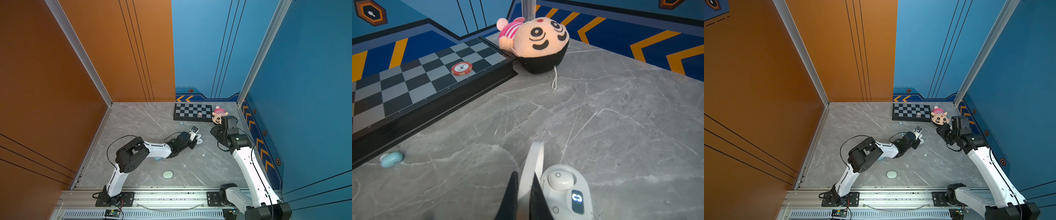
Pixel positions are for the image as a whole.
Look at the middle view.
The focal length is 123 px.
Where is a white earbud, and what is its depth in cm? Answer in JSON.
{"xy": [560, 179], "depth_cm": 10.3}
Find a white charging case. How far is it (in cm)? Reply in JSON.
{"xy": [567, 192], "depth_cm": 9.9}
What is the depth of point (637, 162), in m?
0.16
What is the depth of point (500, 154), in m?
0.17
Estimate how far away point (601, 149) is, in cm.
17.3
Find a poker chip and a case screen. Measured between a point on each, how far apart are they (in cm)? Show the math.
Poker chip: pixel (461, 67), depth ≈ 24.1 cm
Case screen: pixel (577, 198), depth ≈ 9.6 cm
Offset in the image plane ≈ 21.3 cm
Depth offset = 24.1 − 9.6 = 14.5 cm
Total distance = √(offset in the image plane² + depth offset²) = √(21.3² + 14.5²) = 25.8 cm
